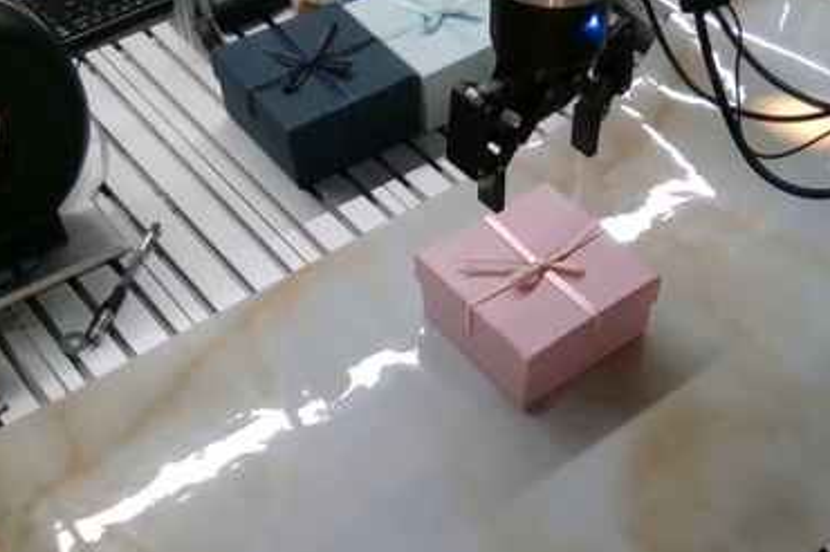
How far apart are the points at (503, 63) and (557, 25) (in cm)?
4.9
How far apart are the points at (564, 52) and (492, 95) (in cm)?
5.4
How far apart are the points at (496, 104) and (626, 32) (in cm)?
10.0
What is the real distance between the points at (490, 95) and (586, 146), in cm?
13.8
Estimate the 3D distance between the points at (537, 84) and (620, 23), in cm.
7.8
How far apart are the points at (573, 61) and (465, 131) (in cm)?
8.0
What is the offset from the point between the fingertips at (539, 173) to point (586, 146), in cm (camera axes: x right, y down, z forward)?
3.5, -2.2, 1.2
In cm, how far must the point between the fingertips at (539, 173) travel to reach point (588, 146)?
4.3
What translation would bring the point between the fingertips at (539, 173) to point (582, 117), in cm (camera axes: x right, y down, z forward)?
3.1, -4.0, -0.1
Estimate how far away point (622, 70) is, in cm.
71.8
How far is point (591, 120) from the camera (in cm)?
74.0
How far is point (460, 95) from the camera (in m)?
0.646
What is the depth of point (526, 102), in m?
0.668
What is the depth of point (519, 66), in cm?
64.4
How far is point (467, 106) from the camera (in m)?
0.646
